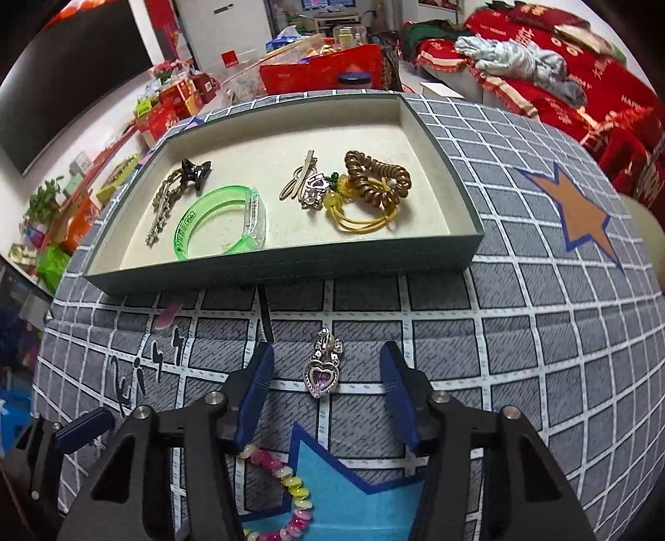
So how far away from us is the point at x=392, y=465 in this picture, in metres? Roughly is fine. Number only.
0.10
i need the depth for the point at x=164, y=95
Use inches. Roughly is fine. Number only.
59
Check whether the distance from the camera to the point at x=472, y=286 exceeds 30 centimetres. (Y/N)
N.
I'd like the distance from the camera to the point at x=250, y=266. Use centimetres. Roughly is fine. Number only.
13
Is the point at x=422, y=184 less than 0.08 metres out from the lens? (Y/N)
N.
